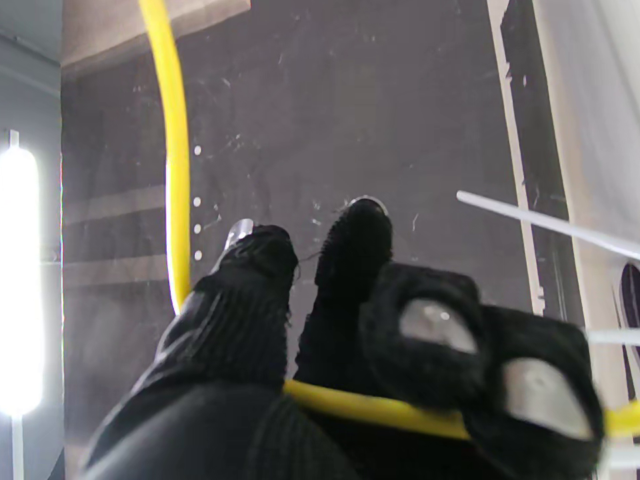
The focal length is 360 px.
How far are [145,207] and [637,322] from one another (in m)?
0.827

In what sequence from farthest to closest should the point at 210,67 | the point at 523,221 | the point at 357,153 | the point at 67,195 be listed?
1. the point at 67,195
2. the point at 210,67
3. the point at 357,153
4. the point at 523,221

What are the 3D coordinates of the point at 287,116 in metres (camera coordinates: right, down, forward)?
(-0.065, -0.238, 0.700)

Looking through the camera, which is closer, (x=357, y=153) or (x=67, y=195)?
(x=357, y=153)

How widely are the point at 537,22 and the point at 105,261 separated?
36.91 inches

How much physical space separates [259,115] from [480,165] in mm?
412

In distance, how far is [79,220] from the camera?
0.853 metres

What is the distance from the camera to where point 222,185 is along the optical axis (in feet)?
2.405

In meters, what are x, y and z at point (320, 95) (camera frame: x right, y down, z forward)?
(-0.001, -0.269, 0.682)

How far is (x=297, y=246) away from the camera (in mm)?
674

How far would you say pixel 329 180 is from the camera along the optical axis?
26.26 inches

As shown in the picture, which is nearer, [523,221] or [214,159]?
[523,221]

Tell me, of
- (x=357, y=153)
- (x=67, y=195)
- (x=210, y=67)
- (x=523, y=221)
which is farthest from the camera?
(x=67, y=195)

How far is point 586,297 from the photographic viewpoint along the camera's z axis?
55.1 cm

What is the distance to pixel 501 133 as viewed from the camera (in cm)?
58.9

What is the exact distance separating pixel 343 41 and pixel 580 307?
581mm

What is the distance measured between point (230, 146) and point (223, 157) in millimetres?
27

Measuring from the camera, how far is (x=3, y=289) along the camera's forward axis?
1562 millimetres

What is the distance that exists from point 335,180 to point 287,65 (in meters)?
0.252

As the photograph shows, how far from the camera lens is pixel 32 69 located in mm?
1911

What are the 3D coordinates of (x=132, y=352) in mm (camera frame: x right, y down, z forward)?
(-419, 250, 776)

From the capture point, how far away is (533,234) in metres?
0.568

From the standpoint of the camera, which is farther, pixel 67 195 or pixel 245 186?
pixel 67 195
